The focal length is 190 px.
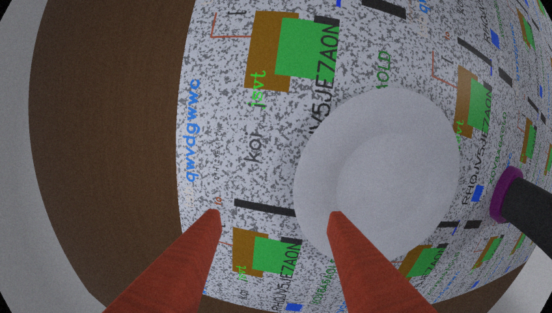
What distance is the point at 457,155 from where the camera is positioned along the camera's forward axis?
0.423 ft

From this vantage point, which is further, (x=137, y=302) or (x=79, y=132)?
(x=79, y=132)

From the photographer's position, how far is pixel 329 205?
163 mm

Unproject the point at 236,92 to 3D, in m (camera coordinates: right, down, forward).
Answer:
(-0.034, -0.055, 0.157)

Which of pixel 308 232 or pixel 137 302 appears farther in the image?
pixel 308 232

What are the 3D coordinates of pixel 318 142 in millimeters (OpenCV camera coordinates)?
(33, -11, 146)

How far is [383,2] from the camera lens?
0.12 meters

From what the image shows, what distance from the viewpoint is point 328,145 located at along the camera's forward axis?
147 millimetres

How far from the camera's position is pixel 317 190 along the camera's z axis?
158mm

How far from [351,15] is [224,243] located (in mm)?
267

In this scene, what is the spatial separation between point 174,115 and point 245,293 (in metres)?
0.83

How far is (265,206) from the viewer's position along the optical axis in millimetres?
179

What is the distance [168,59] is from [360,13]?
0.92 meters

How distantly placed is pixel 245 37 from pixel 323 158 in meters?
0.12

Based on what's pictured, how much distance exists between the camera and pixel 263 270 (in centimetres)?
20.2

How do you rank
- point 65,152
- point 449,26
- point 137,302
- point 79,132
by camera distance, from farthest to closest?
point 65,152 > point 79,132 > point 449,26 > point 137,302

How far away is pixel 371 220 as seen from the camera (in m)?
0.17
